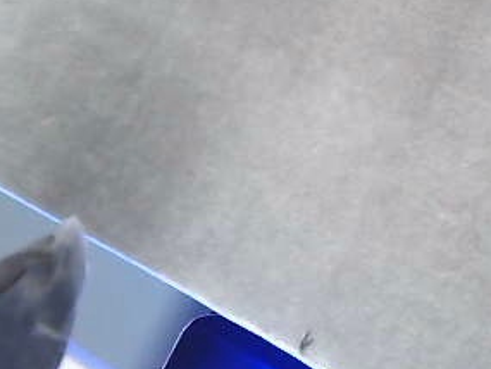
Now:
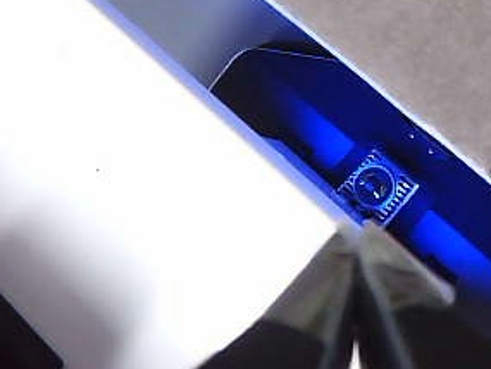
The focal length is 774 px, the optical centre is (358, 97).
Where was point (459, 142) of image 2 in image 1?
[269, 329]
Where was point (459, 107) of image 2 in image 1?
[264, 298]
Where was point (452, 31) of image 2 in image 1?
[249, 235]
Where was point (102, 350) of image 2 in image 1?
out of view
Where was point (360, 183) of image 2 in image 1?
out of view
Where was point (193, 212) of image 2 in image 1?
out of view
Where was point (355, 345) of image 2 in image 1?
on the gripper
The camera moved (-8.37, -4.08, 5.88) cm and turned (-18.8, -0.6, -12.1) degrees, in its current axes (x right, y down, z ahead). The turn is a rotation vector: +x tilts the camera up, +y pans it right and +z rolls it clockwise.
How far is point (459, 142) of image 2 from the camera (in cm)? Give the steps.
Same point in image 1: (269, 329)
Lens distortion: small
Without the rotation = (269, 329) rotated by (18.8, 0.6, 12.1) degrees = (262, 48)
Shift in x = 262 − 459 = -197 px
Pixels from centre = 262 − 358 = -96 px
Depth = (focal length × move right − pixels from centre × move ahead) / shift = (774 × (-8.37) − (-96) × 5.88) / (-197) = (-6478.38 − (-564.48)) / (-197) = -5913.9 / (-197) = 30.0 cm
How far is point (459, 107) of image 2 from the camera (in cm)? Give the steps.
Same point in image 1: (264, 298)
Lens distortion: small
Without the rotation = (264, 298) rotated by (18.8, 0.6, 12.1) degrees = (262, 19)
Shift in x = 262 − 459 = -197 px
Pixels from centre = 262 − 358 = -96 px
Depth = (focal length × move right − pixels from centre × move ahead) / shift = (774 × (-8.37) − (-96) × 5.88) / (-197) = (-6478.38 − (-564.48)) / (-197) = -5913.9 / (-197) = 30.0 cm
